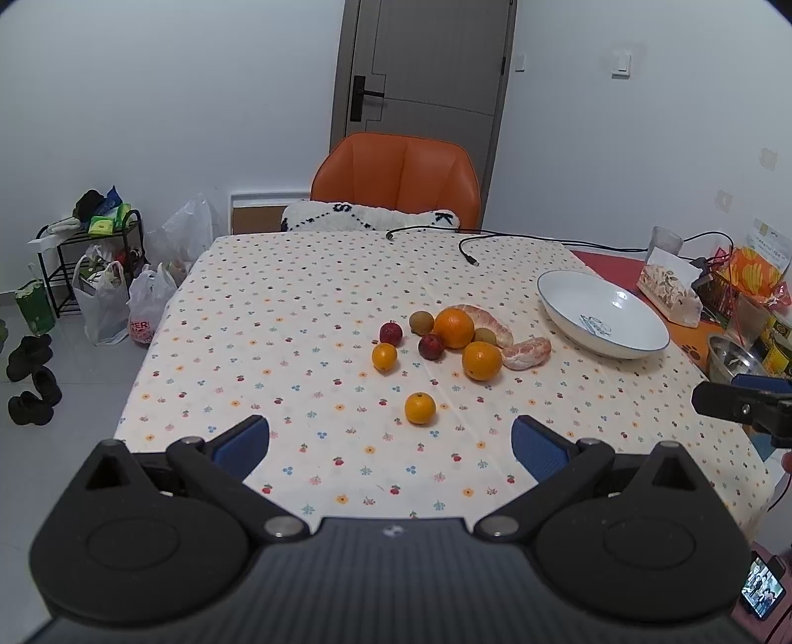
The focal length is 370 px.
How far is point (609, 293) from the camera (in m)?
0.507
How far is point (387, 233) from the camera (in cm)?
65.9
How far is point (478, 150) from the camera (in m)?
1.789
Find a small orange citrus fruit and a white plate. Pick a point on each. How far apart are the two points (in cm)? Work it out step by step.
Small orange citrus fruit: pixel (419, 405), depth ≈ 28.8 cm
White plate: pixel (595, 311), depth ≈ 49.0 cm
Gap across the image ≈ 29.4 cm
Depth gap = 49.0 − 28.8 = 20.2 cm
Straight-line distance = √(gap across the image² + depth gap²) = √(29.4² + 20.2²) = 35.7 cm
